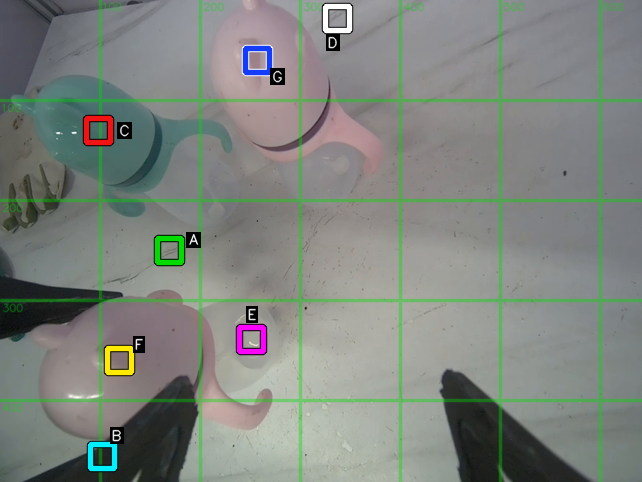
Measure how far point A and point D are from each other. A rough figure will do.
about 0.36 meters

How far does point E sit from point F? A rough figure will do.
about 0.18 meters

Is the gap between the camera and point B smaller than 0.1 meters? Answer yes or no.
yes

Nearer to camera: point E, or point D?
point E

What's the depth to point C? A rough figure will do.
about 0.18 meters

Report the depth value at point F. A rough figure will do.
about 0.13 meters

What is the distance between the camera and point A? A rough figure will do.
about 0.35 meters

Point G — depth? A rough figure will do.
about 0.13 meters

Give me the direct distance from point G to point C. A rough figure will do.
about 0.13 meters

